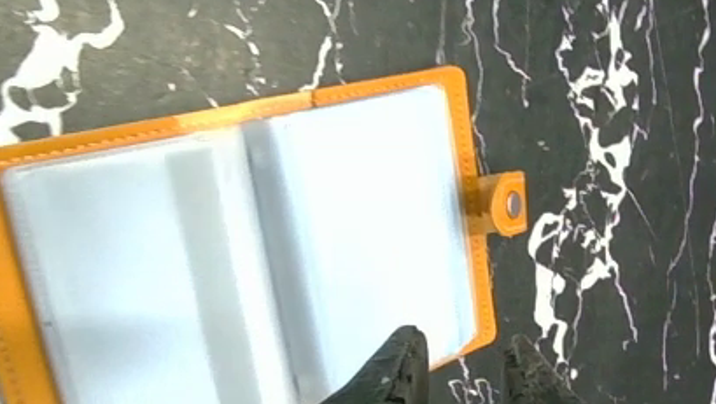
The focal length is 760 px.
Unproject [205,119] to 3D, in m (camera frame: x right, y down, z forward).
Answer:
(-0.041, -0.022, 0.221)

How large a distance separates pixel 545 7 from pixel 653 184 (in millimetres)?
103

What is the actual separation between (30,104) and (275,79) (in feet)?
0.217

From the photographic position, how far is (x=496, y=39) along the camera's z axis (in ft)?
0.913

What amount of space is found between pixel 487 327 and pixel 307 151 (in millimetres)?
102

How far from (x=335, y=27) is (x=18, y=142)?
9.7cm

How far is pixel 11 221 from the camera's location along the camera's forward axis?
194 mm

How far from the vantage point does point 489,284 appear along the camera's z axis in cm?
27.9

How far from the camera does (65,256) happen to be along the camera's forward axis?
0.200 meters

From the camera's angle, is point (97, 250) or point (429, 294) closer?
point (97, 250)

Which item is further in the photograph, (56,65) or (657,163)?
(657,163)

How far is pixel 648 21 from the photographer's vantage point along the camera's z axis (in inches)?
12.72

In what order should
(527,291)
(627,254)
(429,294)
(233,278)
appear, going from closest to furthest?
(233,278), (429,294), (527,291), (627,254)

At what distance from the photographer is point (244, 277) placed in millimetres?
226

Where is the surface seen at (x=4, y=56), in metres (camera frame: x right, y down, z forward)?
(-0.084, -0.035, 0.199)

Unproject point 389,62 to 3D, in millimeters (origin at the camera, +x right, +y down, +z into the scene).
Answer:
(11, -46, 256)

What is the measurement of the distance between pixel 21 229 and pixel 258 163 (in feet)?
0.206

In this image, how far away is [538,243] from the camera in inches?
11.77

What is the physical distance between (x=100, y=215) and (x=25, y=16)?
0.168 ft

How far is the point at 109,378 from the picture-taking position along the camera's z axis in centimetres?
20.8

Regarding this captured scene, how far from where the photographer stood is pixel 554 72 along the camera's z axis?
295 millimetres

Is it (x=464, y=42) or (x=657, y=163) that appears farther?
(x=657, y=163)

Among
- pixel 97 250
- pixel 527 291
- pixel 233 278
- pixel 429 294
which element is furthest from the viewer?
pixel 527 291
